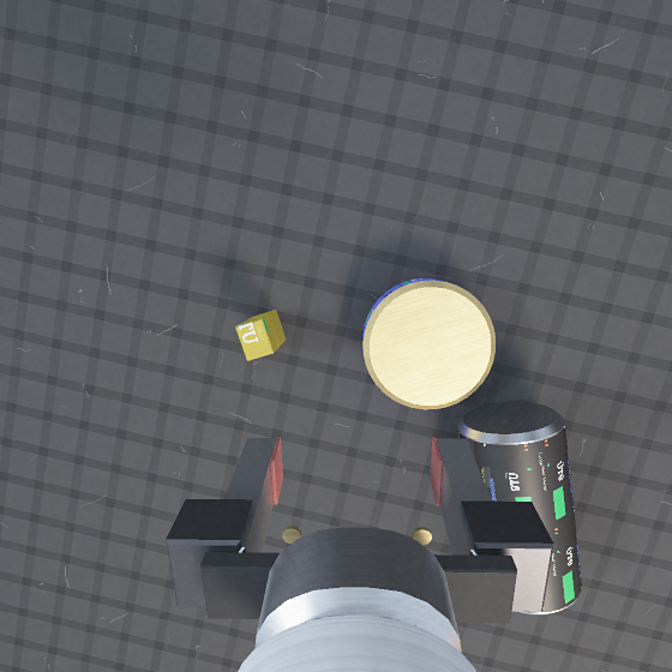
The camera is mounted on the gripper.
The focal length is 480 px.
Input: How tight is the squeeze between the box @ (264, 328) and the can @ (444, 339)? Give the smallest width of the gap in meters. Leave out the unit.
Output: 0.055
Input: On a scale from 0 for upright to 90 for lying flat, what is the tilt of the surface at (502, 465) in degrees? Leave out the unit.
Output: 64
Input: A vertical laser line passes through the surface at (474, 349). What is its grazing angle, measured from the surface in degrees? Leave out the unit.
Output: 90
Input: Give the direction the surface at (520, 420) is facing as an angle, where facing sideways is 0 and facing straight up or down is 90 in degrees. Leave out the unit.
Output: 0
